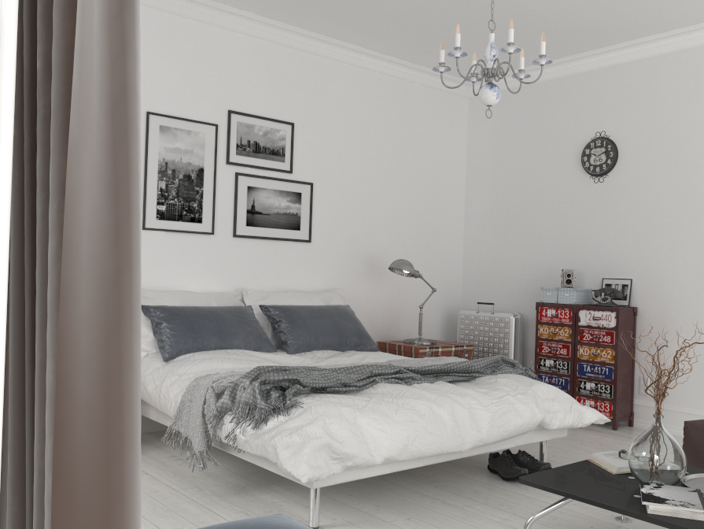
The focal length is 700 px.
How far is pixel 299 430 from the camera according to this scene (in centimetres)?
289

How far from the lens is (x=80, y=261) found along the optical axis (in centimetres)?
69

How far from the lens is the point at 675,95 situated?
5.33m

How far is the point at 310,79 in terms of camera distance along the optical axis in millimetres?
5679

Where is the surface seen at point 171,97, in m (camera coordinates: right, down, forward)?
(-1.27, -1.17, 4.90)

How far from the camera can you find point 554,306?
226 inches

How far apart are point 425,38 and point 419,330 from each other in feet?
7.78

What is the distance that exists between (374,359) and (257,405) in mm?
1495

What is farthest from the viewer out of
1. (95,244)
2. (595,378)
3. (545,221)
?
(545,221)

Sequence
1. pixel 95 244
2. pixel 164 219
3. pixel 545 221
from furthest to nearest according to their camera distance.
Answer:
1. pixel 545 221
2. pixel 164 219
3. pixel 95 244

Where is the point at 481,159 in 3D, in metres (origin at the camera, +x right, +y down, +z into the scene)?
(1.25, -1.01, 6.76)

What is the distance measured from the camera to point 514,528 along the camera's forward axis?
3103mm

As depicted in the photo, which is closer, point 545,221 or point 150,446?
point 150,446

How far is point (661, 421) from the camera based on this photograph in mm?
2725

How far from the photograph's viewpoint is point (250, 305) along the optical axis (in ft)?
16.2

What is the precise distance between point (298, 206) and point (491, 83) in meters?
2.45

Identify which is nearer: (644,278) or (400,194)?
(644,278)

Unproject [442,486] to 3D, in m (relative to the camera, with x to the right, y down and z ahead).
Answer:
(0.48, 1.18, 3.69)

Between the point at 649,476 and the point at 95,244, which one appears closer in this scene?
the point at 95,244

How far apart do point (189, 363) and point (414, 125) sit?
11.0 ft

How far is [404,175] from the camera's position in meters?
6.37

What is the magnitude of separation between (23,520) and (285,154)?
471cm

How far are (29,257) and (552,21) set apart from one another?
16.4 feet
